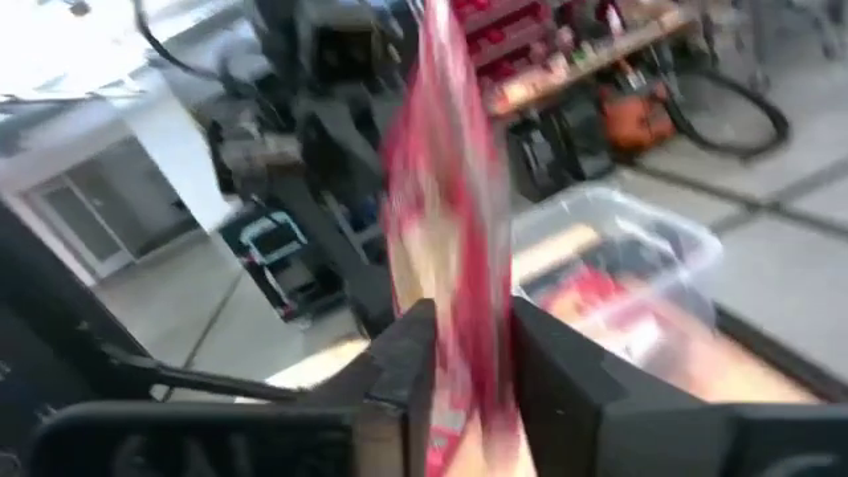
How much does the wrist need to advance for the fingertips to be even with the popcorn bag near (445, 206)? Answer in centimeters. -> That'd be 0.8 centimeters.
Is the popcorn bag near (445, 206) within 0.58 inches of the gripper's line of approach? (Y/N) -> N
